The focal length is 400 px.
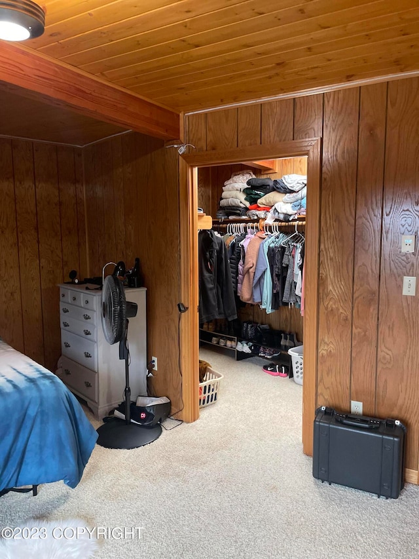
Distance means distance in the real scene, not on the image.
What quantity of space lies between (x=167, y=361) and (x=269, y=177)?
2605mm

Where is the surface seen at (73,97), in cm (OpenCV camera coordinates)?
(-71, -95, 211)

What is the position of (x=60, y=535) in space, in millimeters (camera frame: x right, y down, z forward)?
(-701, 1202, 1897)

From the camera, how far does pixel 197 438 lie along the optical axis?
2.86 m

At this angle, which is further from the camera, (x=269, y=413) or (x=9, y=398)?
(x=269, y=413)

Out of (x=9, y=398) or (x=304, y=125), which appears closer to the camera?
(x=9, y=398)

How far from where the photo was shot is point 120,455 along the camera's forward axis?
2.62 metres

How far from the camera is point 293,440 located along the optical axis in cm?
283

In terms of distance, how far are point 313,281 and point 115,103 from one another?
159 centimetres

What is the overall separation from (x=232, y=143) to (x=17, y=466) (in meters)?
2.24

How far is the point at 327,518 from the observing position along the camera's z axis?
2047 millimetres

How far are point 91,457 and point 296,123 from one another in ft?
8.06

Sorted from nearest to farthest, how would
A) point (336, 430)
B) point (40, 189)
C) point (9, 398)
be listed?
point (9, 398), point (336, 430), point (40, 189)

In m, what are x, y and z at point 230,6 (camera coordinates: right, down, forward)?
(0.08, -1.03, 1.53)

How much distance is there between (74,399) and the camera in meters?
2.13

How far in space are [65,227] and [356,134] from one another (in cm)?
281

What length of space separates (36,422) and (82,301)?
1.37 m

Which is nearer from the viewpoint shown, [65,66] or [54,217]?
[65,66]

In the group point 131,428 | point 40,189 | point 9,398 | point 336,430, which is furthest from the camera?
point 40,189

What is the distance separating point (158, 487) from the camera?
7.54 feet

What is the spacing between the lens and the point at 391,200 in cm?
224

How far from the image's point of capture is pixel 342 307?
8.00 ft

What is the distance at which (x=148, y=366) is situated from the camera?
131 inches
